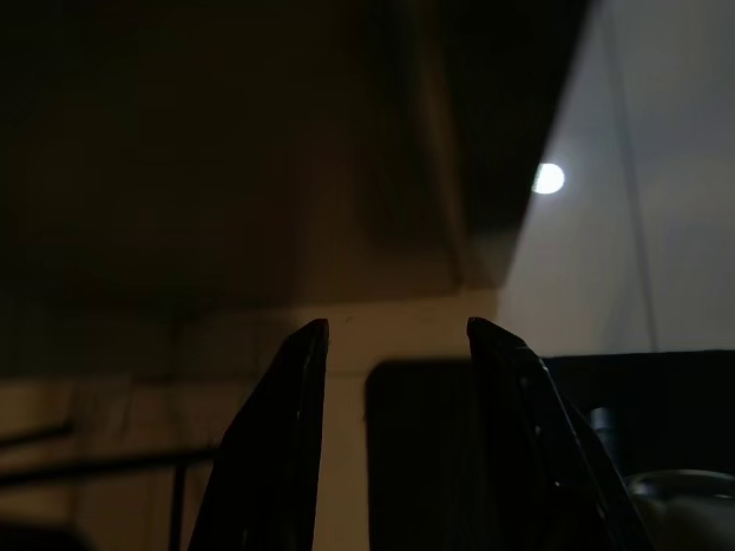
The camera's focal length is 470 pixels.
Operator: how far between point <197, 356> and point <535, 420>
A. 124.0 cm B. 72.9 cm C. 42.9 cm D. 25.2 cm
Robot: B
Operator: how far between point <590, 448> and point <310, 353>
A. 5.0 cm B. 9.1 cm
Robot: A
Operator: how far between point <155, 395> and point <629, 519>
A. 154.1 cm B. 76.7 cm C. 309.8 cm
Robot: B
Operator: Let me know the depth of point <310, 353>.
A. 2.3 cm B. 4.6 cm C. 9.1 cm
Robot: C
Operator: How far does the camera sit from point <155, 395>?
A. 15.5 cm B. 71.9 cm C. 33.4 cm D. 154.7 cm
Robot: B
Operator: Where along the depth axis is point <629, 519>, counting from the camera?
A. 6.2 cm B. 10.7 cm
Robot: A
